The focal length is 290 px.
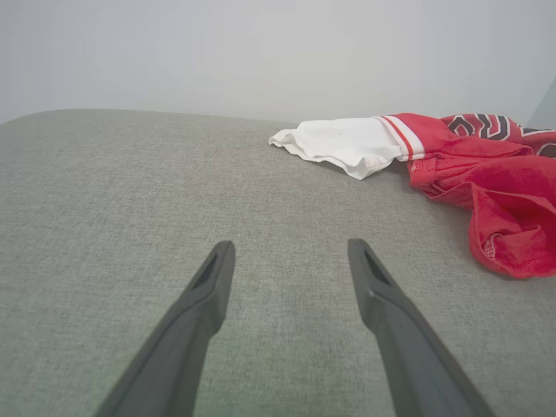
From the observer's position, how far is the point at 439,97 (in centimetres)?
53.2

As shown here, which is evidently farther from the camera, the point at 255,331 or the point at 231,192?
the point at 231,192

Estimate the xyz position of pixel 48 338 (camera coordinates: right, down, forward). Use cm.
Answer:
(-12.2, 6.9, 15.3)

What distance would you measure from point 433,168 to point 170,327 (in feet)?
0.77

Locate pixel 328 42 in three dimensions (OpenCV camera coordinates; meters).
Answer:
(0.087, -0.290, 0.478)

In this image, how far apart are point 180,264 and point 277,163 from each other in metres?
0.14

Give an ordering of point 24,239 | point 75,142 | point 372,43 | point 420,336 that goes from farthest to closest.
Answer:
1. point 372,43
2. point 75,142
3. point 24,239
4. point 420,336

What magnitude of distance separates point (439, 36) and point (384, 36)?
0.320ft

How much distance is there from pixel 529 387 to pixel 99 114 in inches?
18.78

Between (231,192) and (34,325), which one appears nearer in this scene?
(34,325)

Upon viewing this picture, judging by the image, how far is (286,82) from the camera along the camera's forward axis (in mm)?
523

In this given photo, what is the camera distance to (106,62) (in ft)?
1.67

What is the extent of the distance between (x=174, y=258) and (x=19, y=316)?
8.7 centimetres

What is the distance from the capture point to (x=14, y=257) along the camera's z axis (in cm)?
18.9

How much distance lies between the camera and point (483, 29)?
45.2cm

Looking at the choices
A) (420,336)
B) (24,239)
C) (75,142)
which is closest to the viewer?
(420,336)

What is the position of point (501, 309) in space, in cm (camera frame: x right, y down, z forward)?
(14.0, 6.4, 16.8)

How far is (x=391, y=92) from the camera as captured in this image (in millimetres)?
531

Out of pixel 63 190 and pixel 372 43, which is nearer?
pixel 63 190

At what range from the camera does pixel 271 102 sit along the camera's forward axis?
0.55m

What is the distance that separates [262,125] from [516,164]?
0.26 meters

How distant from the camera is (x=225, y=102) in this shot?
1.805 feet

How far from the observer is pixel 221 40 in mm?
481
